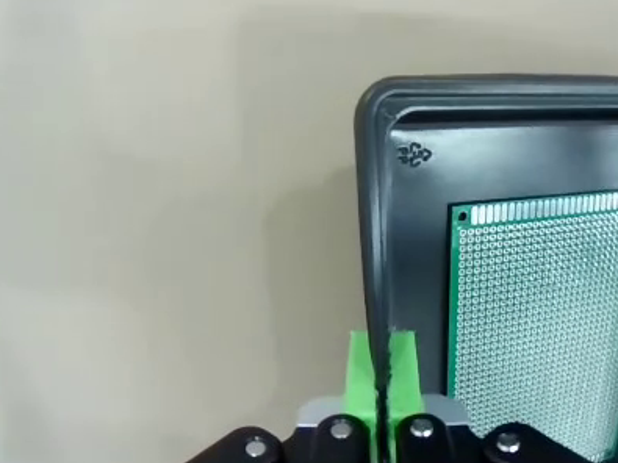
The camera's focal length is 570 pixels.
- I want to know how far the BCB @ column 554, row 312 is from the camera.
- 174mm
- which of the ESD tray @ column 557, row 100 and point column 247, row 274 does the camera see from farther away
- Point column 247, row 274
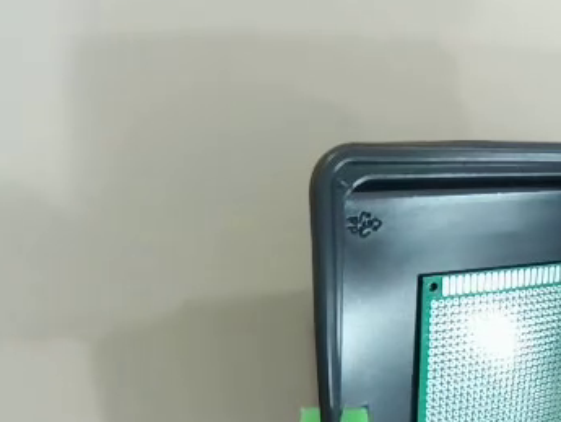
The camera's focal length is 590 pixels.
- I want to know how far the BCB @ column 514, row 388 is from the camera.
- 173mm
- which of point column 420, row 292 and point column 142, row 406 does the camera see from farther away
- Point column 142, row 406
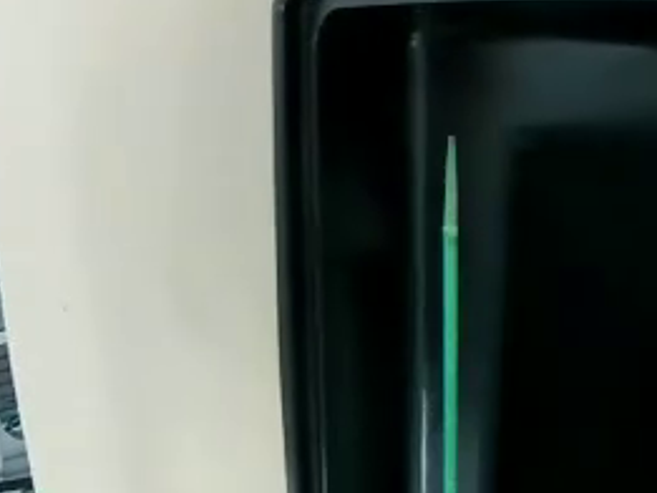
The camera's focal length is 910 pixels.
- I want to know how far point column 26, row 371 is from the camera.
- 492mm
- which of point column 222, row 343 and point column 572, row 86 does the camera see from farther away
- Point column 222, row 343
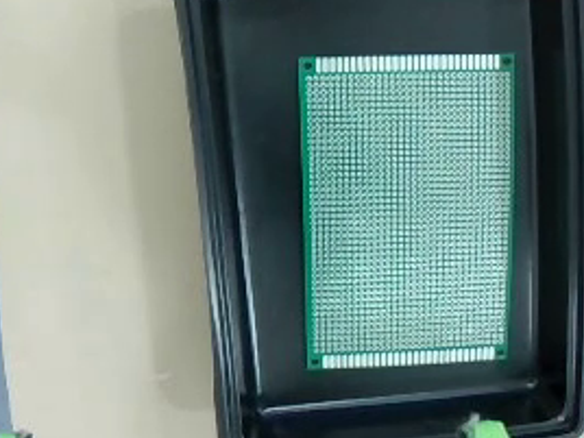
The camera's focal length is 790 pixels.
- I want to know how far the loaded ESD tray @ column 247, row 216 is from the camera.
- 286mm
